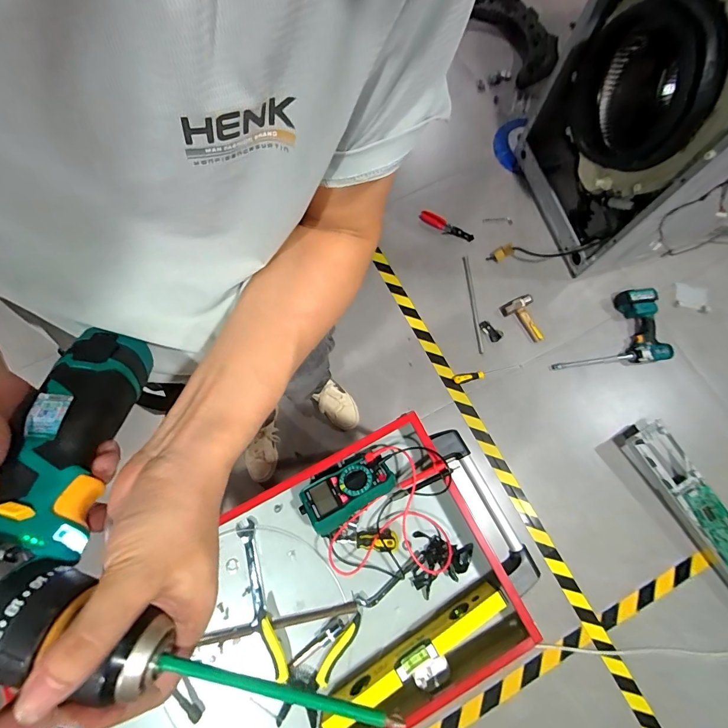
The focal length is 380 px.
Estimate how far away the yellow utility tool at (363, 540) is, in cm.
58.2
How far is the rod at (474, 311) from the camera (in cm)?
142.3
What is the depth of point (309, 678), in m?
0.54
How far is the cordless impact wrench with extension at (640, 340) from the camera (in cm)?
134.3
